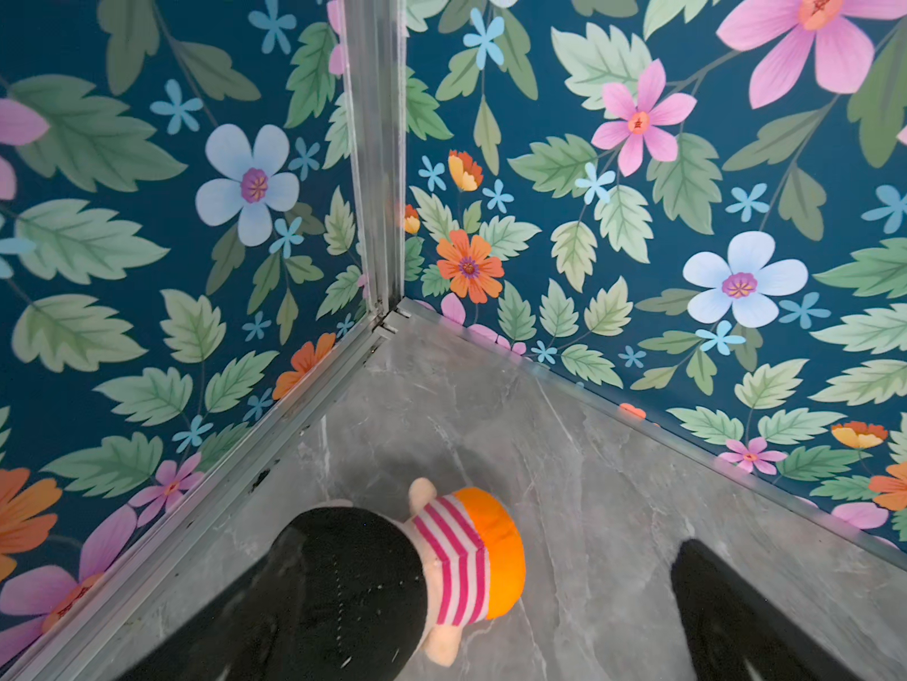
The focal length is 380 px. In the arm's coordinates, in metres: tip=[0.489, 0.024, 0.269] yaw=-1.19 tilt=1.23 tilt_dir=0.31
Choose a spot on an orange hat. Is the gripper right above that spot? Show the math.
Orange hat: pixel (470, 553)
Spot straight below the gripper: (426, 664)
Gap right in the image ≈ 0.020 m
Gap up in the image ≈ 0.051 m
Image right, in the arm's axes = (cos(yaw), sin(yaw)) = (cos(-1.19), sin(-1.19)) = (0.372, -0.928)
Image up, in the arm's axes = (-sin(yaw), cos(yaw)) = (0.928, 0.372)
Move = gap right × image right + gap up × image up = 0.020 × (0.372, -0.928) + 0.051 × (0.928, 0.372) = (0.055, 0.000) m
Target = tip + move = (0.489, 0.024) + (0.055, 0.000) = (0.544, 0.024) m
Length of the move = √(0.055² + 0.000²) = 0.055 m
Lined up (within 0.02 m)? 0.055 ≥ 0.02, so no
